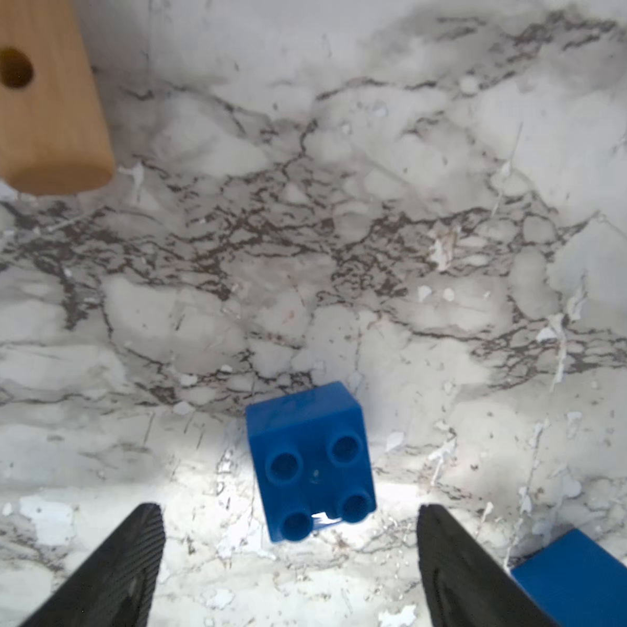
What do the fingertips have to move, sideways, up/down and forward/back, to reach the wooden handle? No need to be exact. Left: 5 centimeters; up: 9 centimeters; forward: 2 centimeters
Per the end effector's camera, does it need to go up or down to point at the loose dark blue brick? Up
